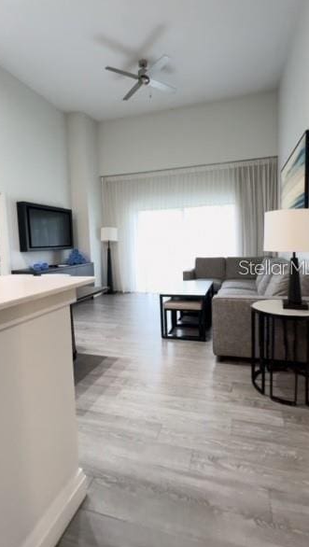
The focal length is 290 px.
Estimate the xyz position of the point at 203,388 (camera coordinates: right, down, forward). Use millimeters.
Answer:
(385, 894, 2247)

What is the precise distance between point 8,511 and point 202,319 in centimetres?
251

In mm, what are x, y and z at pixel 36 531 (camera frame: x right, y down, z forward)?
(-430, 945, 1080)

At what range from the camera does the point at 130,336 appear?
353 cm

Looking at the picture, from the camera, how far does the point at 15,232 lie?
15.1ft

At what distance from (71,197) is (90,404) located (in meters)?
4.78

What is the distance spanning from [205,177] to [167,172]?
81 cm

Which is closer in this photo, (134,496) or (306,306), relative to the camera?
(134,496)

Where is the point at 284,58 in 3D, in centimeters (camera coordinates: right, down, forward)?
(190, -315, 411)

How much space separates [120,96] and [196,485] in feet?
18.5

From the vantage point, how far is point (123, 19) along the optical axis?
3298 mm

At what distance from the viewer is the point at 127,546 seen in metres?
1.12

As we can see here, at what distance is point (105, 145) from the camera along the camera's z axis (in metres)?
6.28

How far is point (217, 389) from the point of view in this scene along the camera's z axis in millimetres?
2227

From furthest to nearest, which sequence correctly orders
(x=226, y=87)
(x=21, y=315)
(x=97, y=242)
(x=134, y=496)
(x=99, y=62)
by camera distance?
(x=97, y=242), (x=226, y=87), (x=99, y=62), (x=134, y=496), (x=21, y=315)

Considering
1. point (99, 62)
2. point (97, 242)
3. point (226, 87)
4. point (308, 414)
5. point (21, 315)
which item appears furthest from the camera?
point (97, 242)

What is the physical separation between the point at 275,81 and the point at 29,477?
19.7 feet

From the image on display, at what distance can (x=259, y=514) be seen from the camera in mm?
1230

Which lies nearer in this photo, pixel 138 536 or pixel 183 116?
pixel 138 536

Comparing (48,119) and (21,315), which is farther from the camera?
(48,119)

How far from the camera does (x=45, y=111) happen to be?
5156mm

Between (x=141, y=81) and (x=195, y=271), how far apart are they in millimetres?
3099

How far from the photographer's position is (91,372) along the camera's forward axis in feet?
8.47
